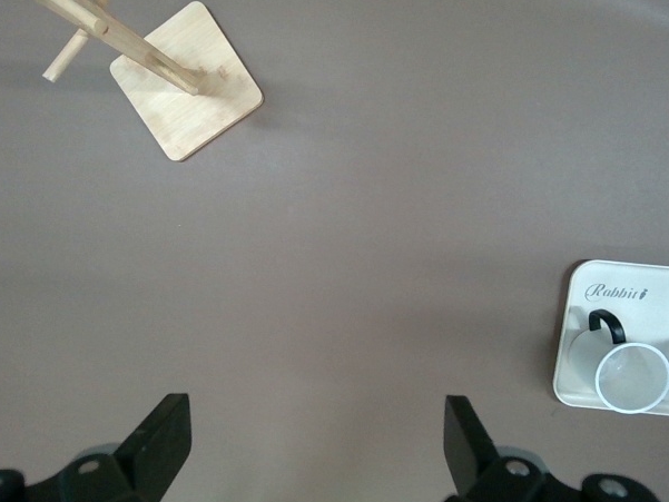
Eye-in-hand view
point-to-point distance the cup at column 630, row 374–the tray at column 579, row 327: 9.2 cm
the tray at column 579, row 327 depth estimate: 61.8 cm
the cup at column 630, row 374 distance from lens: 59.7 cm
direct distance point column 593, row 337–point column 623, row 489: 57.9 cm
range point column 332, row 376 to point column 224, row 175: 33.8 cm
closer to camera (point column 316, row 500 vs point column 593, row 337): point column 593, row 337
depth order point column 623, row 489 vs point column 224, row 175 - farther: point column 224, row 175
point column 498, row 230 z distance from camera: 61.1 cm
